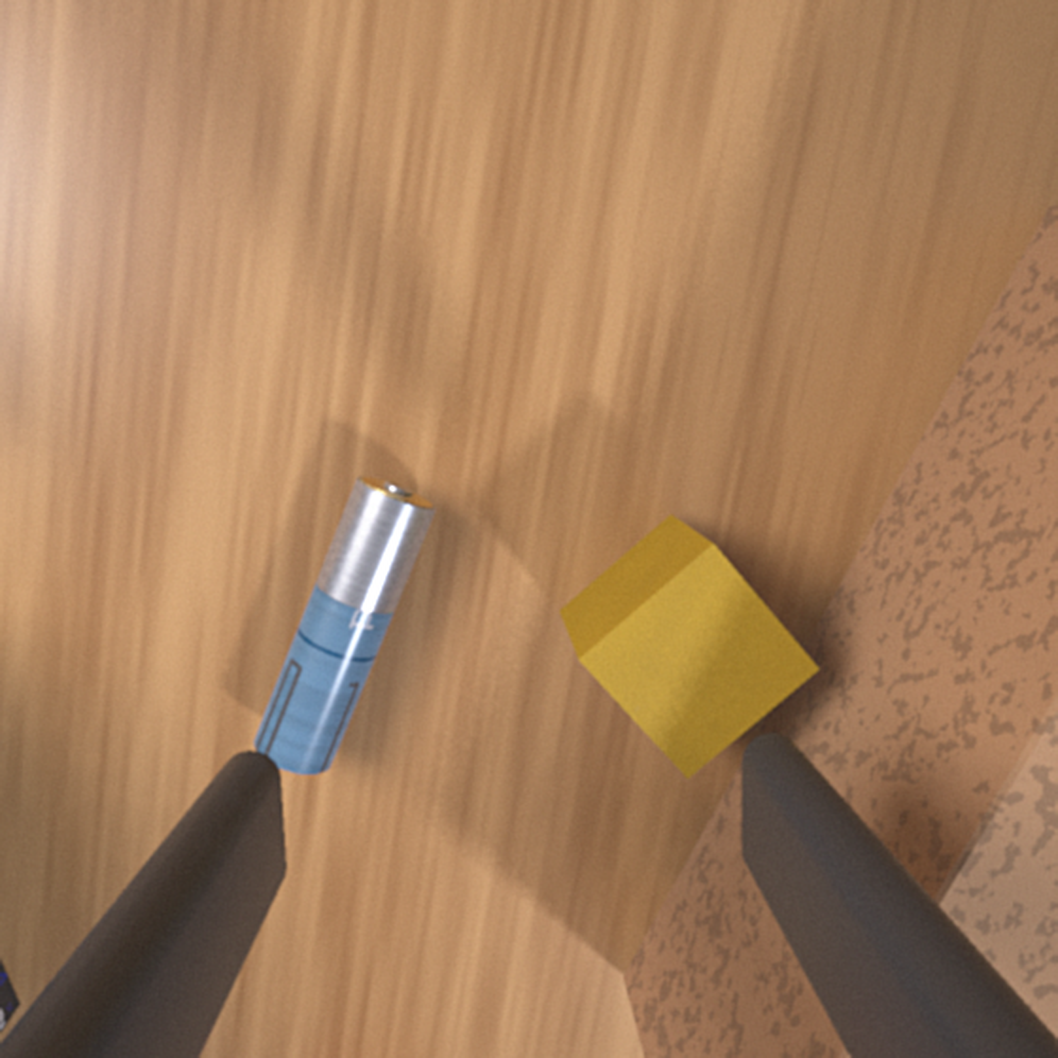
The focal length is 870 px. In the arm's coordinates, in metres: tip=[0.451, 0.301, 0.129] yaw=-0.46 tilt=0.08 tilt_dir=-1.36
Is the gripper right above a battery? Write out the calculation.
Battery: pixel (342, 624)
Going straight down, the gripper lands at: (495, 652)
Error right in the picture ~ -0.032 m
Error up in the picture ~ 0.013 m
Picture right, in the arm's axes = (cos(yaw), sin(yaw)) = (cos(-0.46), sin(-0.46)) = (0.896, -0.444)
Picture up, in the arm's axes = (-sin(yaw), cos(yaw)) = (0.444, 0.896)
Move = error right * picture right + error up * picture up = -0.032 * (0.896, -0.444) + 0.013 * (0.444, 0.896) = (-0.023, 0.026) m
Goal = tip + move = (0.451, 0.301) + (-0.023, 0.026) = (0.428, 0.327) m
Distance to move = sqrt((-0.023)**2 + 0.026**2) = 0.035 m
Lined up (within 0.02 m)? 0.035 >= 0.02, so no
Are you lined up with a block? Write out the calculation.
Block: pixel (684, 645)
Going straight down, the gripper lands at: (495, 652)
Error right in the picture ~ 0.037 m
Error up in the picture ~ 0.011 m
Picture right, in the arm's axes = (cos(yaw), sin(yaw)) = (cos(-0.46), sin(-0.46)) = (0.896, -0.444)
Picture up, in the arm's axes = (-sin(yaw), cos(yaw)) = (0.444, 0.896)
Move = error right * picture right + error up * picture up = 0.037 * (0.896, -0.444) + 0.011 * (0.444, 0.896) = (0.038, -0.007) m
Goal = tip + move = (0.451, 0.301) + (0.038, -0.007) = (0.489, 0.294) m
Distance to move = sqrt(0.038**2 + (-0.007)**2) = 0.039 m
Lined up (within 0.02 m)? 0.039 >= 0.02, so no
